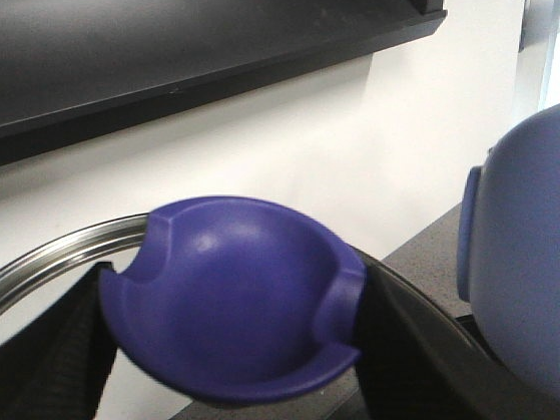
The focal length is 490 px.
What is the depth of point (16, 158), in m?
0.248
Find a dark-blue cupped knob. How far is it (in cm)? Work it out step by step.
Pixel: (233, 304)
Endpoints: (100, 288), (356, 310)
Span in the image = √((356 − 100)² + (310 − 288)²) = 257 px
Real span ≈ 5.4 cm
Depth = focal length × real span ÷ span in the image = 490 × 5.4 ÷ 257 = 10.3 cm
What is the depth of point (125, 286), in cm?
10.1
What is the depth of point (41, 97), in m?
0.252
